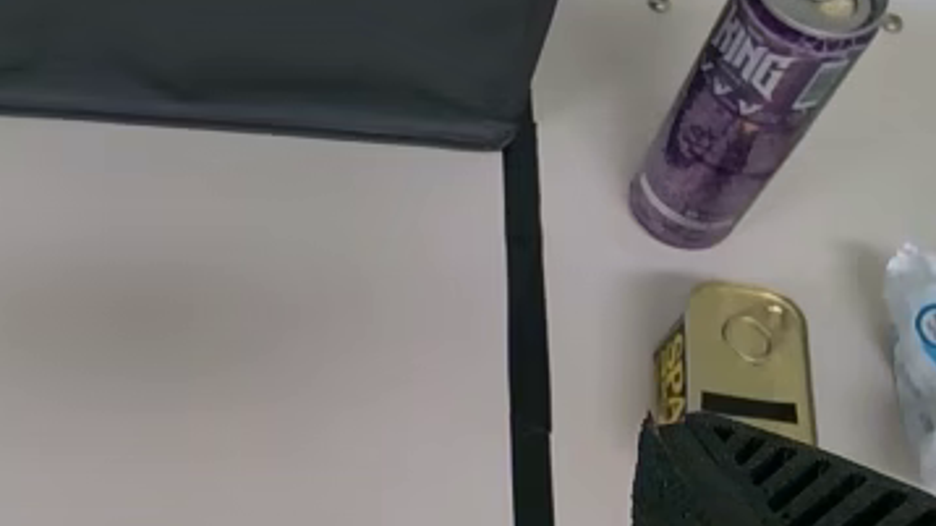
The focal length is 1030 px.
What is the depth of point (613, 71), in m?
0.57
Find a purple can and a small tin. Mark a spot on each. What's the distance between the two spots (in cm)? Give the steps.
Purple can: at (806, 9), depth ≈ 39.3 cm
Small tin: at (735, 354), depth ≈ 44.8 cm
Difference in the image plane ≈ 13.2 cm
Depth difference = 44.8 - 39.3 = 5.5 cm
Straight-line distance = √(difference in the image plane² + depth difference²) = √(13.2² + 5.5²) = 14.3 cm
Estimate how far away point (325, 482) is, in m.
0.46
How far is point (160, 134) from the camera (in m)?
0.53
